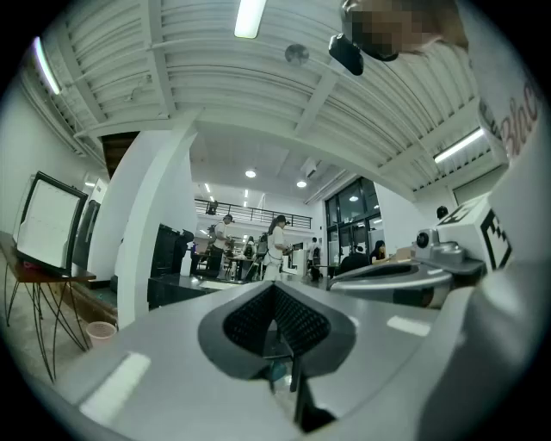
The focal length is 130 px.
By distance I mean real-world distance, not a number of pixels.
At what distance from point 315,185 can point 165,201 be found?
22.407ft

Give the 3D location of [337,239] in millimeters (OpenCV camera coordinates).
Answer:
(2951, 933, 5823)

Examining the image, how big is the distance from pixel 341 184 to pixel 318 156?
4.360 meters

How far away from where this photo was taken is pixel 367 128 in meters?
1.382

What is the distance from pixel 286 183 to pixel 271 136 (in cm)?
578.0

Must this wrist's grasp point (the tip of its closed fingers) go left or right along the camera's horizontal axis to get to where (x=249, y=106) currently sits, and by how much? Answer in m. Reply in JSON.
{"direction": "left", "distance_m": 0.335}

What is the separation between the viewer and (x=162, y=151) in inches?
39.83

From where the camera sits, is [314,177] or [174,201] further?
[314,177]

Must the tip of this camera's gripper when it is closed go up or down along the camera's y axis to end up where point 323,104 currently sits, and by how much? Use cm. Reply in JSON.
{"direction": "up", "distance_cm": 145.1}

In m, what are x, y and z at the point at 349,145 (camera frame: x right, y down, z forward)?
(1.192, -1.187, 1.742)

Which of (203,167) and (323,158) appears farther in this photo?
(203,167)

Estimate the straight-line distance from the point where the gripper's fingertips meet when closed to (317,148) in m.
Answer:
1.967

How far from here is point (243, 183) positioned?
258.36 inches

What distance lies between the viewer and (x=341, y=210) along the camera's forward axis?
19.390ft

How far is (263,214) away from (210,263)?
176.17 inches

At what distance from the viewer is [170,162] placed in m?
1.043

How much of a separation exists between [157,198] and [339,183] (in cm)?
631.6

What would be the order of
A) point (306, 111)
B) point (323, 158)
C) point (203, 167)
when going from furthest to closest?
point (203, 167)
point (323, 158)
point (306, 111)

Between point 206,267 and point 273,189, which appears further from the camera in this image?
point 273,189

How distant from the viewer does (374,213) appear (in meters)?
4.096

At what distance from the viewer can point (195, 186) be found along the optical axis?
6293 millimetres

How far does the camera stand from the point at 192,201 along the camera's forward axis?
3584 millimetres

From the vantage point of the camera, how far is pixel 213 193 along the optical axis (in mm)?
6495

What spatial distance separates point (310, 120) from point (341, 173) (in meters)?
4.494

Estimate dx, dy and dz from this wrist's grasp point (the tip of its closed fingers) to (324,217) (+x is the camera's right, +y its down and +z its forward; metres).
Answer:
(2.614, -0.206, 6.598)

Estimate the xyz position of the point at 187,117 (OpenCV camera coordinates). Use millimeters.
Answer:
(-1102, -1293, 1194)

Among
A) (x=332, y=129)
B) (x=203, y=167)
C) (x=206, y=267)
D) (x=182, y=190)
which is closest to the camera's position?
(x=332, y=129)
